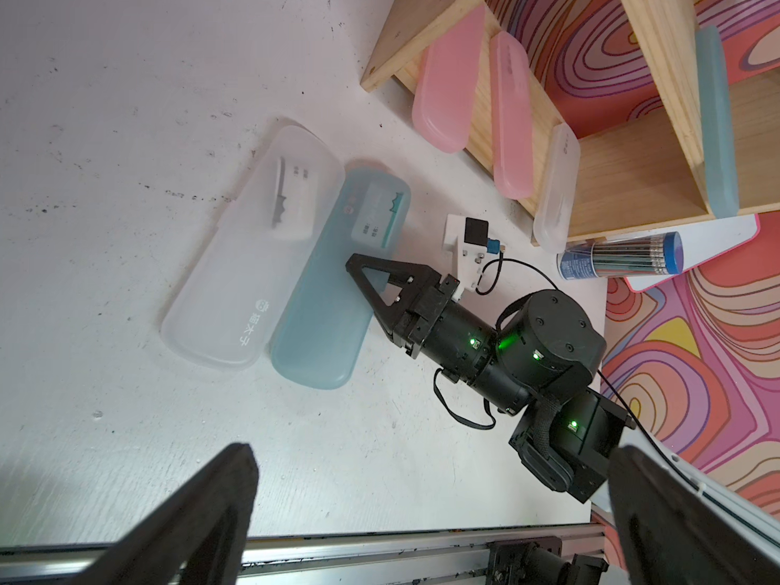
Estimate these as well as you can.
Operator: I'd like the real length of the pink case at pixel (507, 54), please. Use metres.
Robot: 0.222 metres.
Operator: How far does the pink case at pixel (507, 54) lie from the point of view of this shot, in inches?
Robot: 19.4 inches.
